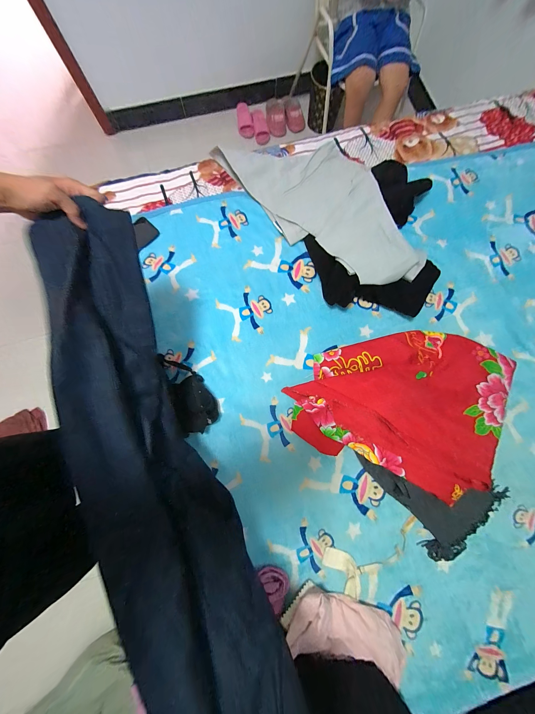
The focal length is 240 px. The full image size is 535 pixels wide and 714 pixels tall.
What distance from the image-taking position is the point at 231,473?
2.016ft

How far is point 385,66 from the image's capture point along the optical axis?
1.085 m

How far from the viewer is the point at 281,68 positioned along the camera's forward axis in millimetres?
1530

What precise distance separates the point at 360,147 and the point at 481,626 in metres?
1.407

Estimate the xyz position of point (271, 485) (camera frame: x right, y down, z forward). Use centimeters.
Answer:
(1.1, 32.4, 61.1)

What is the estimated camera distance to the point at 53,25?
109.0 centimetres

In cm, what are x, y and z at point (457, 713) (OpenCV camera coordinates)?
(41.1, 77.2, 52.4)

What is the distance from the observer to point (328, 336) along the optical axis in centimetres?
68.0

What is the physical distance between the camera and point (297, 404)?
2.066 ft

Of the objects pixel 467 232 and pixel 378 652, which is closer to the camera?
pixel 378 652

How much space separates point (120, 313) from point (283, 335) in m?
0.397

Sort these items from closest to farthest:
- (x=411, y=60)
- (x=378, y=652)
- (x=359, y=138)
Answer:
1. (x=378, y=652)
2. (x=359, y=138)
3. (x=411, y=60)

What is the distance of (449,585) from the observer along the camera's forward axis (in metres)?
0.586

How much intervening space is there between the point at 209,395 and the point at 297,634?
549 millimetres

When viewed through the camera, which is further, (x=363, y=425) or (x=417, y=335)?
(x=417, y=335)

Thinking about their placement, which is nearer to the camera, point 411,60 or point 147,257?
point 147,257

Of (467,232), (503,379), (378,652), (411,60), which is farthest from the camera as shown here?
(411,60)

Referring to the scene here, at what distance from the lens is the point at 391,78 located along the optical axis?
112.4 centimetres

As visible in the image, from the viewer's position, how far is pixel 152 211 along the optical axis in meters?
0.774

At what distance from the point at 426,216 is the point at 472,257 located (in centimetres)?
19.1

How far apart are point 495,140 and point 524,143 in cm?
10.1

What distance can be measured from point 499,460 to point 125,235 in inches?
38.68

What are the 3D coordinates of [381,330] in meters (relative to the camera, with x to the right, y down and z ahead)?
(0.326, -0.077, 0.690)
